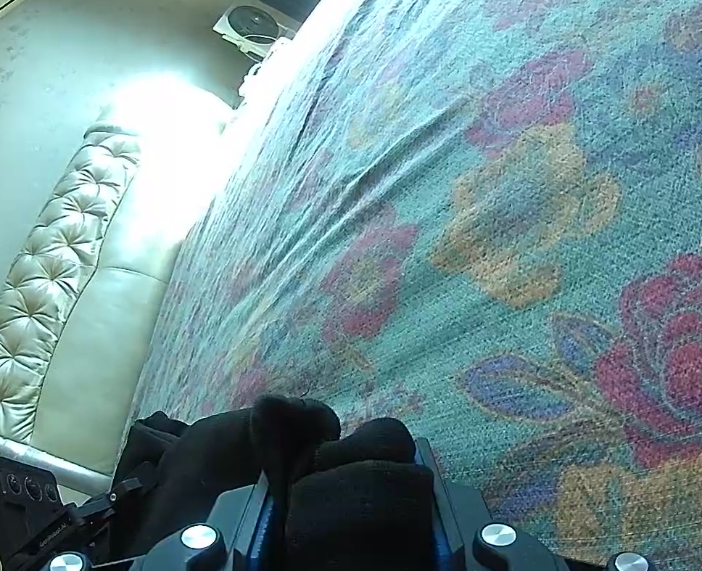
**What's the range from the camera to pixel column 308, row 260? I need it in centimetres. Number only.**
31.6

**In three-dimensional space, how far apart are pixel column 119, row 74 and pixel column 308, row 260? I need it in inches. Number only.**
92.1

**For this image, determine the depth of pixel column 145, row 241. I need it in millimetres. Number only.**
1374

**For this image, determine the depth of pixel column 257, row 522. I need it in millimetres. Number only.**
84

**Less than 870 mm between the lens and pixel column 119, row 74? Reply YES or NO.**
NO

